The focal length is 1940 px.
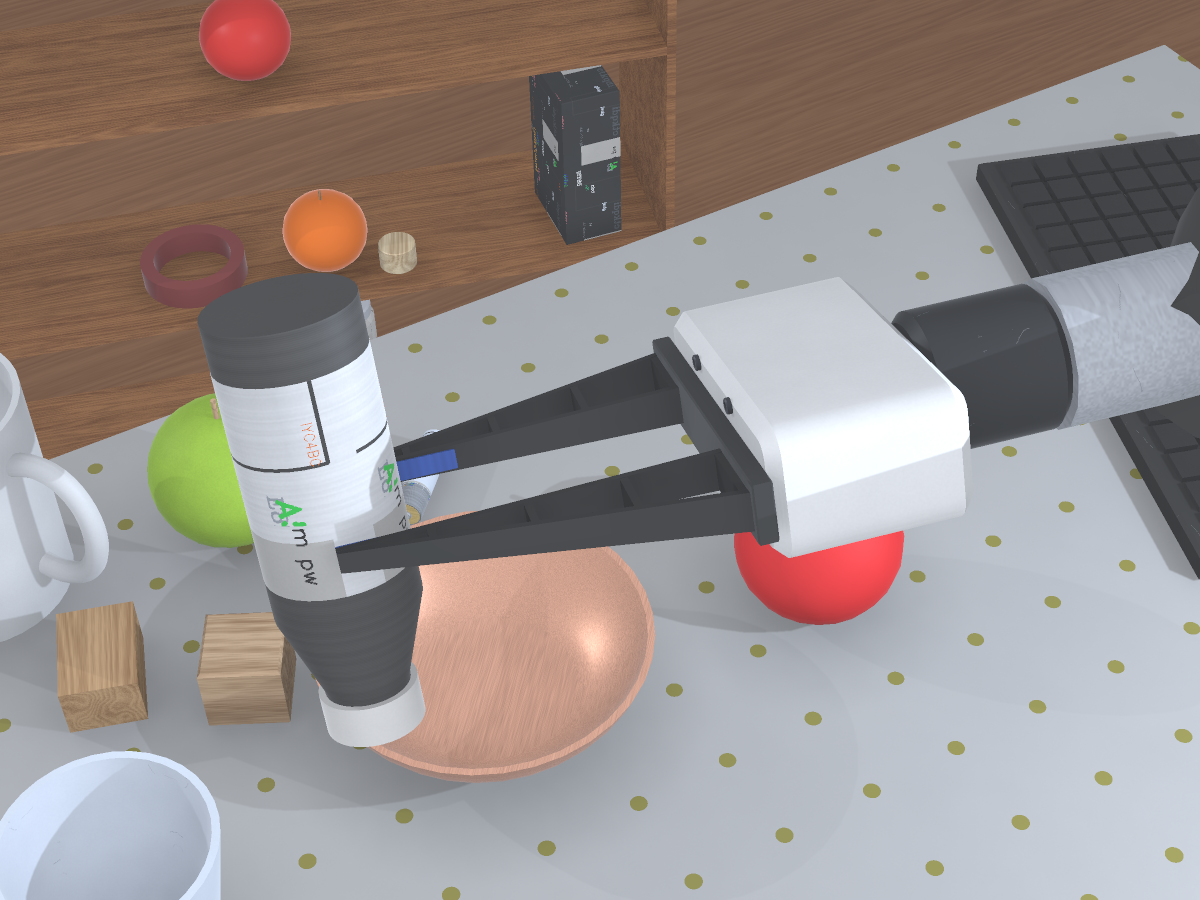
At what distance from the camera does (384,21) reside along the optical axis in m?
1.836

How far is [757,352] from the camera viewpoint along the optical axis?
1.861 ft

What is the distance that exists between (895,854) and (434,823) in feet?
0.602

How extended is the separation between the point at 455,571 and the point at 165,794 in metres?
0.183

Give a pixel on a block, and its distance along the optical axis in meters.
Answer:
(245, 670), 0.791 meters

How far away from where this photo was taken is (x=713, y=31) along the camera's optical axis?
2671mm

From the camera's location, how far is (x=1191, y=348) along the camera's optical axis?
56.8 centimetres

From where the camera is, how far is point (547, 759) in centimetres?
75.1

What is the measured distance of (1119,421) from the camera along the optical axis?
0.921 metres

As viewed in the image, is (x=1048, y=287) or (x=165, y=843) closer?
(x=1048, y=287)

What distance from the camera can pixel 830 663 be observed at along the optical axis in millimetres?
832

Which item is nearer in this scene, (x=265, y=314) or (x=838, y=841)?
(x=265, y=314)

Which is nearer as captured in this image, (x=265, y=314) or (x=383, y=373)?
(x=265, y=314)

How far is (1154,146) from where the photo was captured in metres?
1.064

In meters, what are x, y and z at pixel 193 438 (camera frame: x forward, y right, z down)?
(0.846, -0.177, -0.005)

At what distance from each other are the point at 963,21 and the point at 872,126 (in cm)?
28.7

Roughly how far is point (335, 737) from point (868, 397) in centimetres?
18.8

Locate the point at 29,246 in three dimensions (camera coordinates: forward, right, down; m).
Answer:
(1.974, -0.581, -0.207)
